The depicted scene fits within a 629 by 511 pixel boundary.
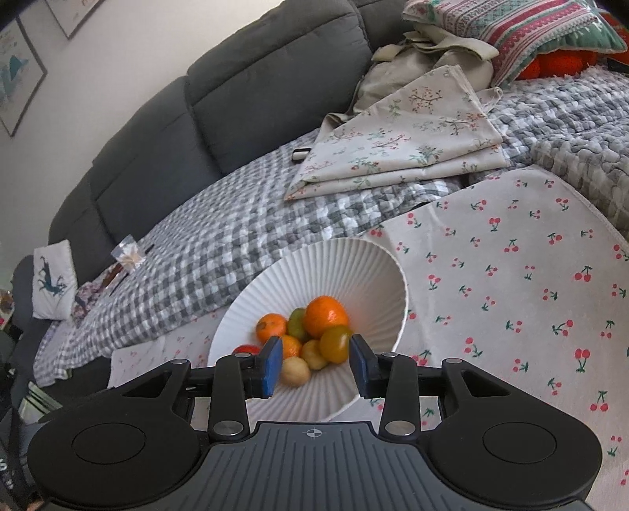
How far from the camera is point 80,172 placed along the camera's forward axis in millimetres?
1046

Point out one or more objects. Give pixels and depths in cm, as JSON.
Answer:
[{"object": "greenish-yellow tomato", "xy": [334, 343], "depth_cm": 23.0}, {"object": "white ribbed bowl", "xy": [355, 263], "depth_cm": 29.4}, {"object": "cherry-print cloth", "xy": [511, 283], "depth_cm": 20.6}, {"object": "pale fruit", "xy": [294, 371], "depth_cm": 23.2}]

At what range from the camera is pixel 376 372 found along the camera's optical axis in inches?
3.61

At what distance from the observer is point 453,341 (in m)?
0.212

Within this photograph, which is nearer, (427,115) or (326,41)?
(427,115)

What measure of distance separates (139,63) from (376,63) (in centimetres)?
96.5

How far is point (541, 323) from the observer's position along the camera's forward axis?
17.0 centimetres

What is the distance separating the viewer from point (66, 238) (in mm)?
999

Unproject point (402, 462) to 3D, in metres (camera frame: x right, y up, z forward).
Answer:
(0.017, -0.036, 0.046)

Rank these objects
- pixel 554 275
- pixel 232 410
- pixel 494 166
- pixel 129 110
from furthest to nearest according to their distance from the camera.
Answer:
pixel 129 110, pixel 494 166, pixel 554 275, pixel 232 410

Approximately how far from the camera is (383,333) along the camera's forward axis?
0.717ft

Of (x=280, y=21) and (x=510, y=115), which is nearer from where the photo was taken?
(x=510, y=115)

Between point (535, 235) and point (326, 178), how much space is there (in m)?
0.266

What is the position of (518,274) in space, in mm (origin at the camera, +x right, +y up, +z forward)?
(172, -2, 205)

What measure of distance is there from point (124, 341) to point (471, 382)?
618mm

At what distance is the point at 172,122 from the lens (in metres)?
0.799

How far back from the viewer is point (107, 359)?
1.722 ft

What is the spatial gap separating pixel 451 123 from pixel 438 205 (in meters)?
0.153
